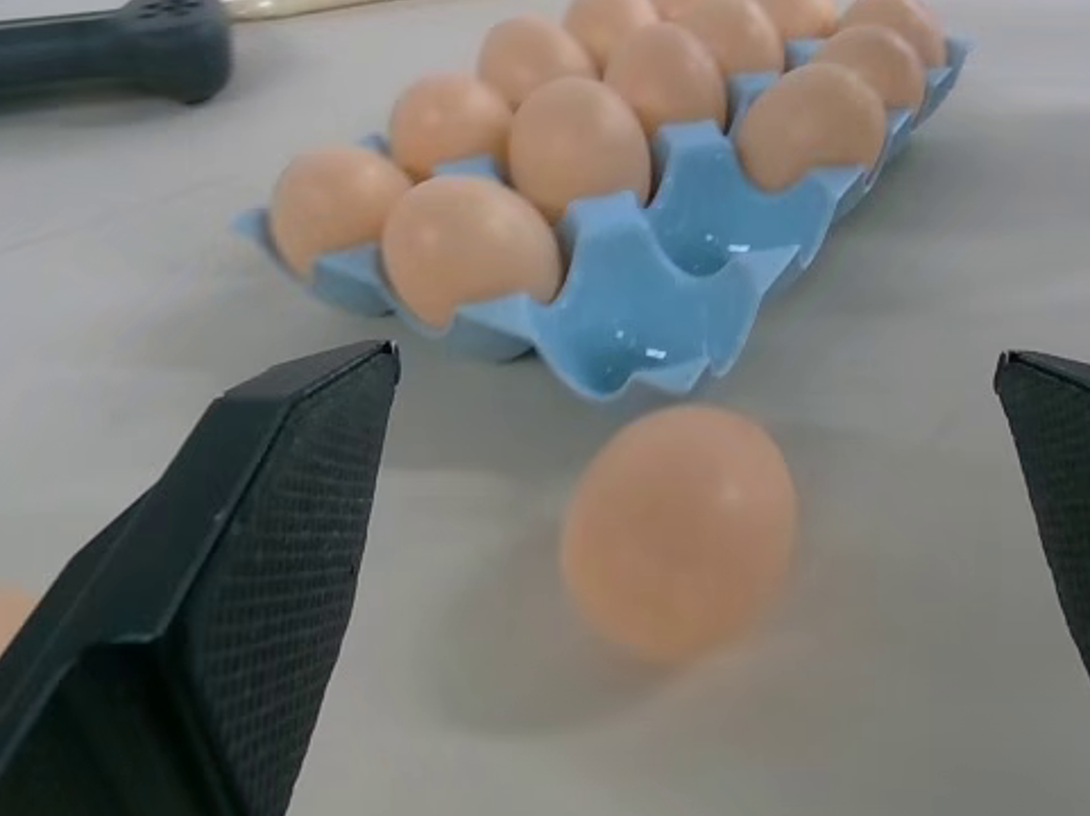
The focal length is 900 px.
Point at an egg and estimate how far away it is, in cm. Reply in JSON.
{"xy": [823, 119], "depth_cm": 24.6}
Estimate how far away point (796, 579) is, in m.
0.17
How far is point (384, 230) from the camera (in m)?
0.21
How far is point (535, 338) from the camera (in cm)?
19.0
